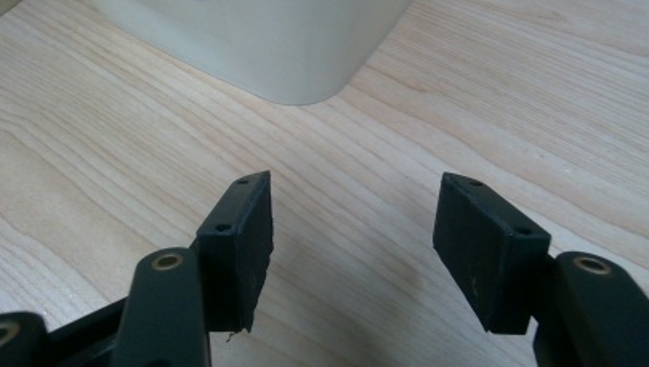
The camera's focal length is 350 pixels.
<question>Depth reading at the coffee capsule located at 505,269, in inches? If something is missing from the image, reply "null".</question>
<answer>null</answer>
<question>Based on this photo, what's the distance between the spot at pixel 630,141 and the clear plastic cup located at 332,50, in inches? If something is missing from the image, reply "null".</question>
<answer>null</answer>
<question>Is the spot at pixel 548,87 nearer than 4 inches to the camera or not?</question>
<answer>No.</answer>
<question>Camera distance of the spot at pixel 404,137, in inches?</question>
<answer>5.6 inches.</answer>
